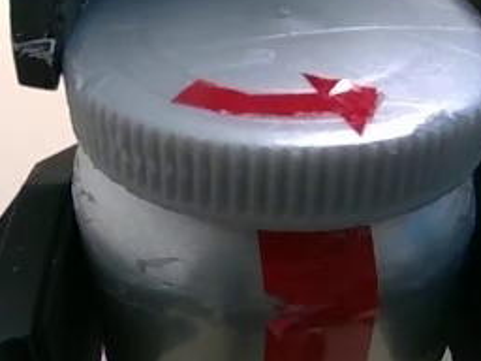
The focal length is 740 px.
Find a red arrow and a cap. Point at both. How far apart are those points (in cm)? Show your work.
Red arrow: pixel (348, 100), depth ≈ 8.7 cm
Cap: pixel (260, 85), depth ≈ 8.9 cm
Offset across the image ≈ 1.0 cm
Depth offset = 8.9 - 8.7 = 0.2 cm
Total distance = √(offset across the image² + depth offset²) = √(1.0² + 0.2²) = 1.0 cm
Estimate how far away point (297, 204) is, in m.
0.08
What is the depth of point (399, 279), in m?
0.09
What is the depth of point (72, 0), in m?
0.10
